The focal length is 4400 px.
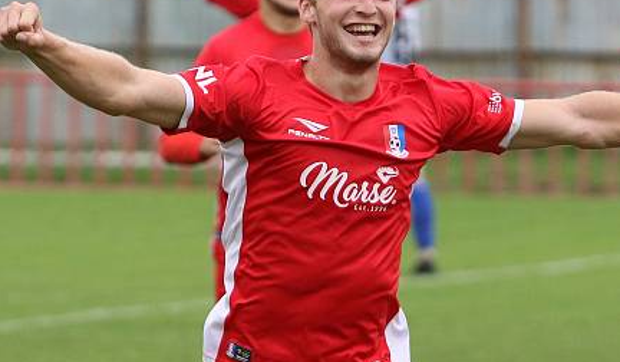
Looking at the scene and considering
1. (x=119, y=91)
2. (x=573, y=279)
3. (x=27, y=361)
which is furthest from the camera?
(x=573, y=279)

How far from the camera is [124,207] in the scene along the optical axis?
43226mm

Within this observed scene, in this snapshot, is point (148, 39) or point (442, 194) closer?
point (442, 194)

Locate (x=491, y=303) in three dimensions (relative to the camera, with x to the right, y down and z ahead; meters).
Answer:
(1.20, 0.81, 29.10)

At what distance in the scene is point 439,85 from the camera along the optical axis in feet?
39.6

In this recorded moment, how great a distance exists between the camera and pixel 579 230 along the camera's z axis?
3948 centimetres

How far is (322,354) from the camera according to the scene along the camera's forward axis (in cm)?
1188

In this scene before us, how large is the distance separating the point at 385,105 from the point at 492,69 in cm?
4707

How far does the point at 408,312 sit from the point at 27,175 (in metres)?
21.6

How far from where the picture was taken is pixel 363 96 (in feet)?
38.4

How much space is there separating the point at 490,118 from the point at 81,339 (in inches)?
538

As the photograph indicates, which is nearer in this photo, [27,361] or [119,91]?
[119,91]

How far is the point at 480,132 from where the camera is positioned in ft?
39.7

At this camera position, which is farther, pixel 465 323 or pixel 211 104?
pixel 465 323

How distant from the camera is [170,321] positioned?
89.6 feet

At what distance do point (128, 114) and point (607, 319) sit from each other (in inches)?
674

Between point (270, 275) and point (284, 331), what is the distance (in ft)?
0.52

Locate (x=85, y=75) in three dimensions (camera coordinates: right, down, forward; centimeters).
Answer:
(-54, -25, 1065)

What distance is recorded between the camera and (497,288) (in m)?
30.9

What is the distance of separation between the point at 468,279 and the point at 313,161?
20443 mm

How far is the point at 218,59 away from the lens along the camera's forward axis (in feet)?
58.2

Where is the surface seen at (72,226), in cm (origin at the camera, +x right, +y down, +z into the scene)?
(-213, 40, 3947)

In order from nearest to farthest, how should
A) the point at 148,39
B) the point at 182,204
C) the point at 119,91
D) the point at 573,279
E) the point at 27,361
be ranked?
the point at 119,91
the point at 27,361
the point at 573,279
the point at 182,204
the point at 148,39
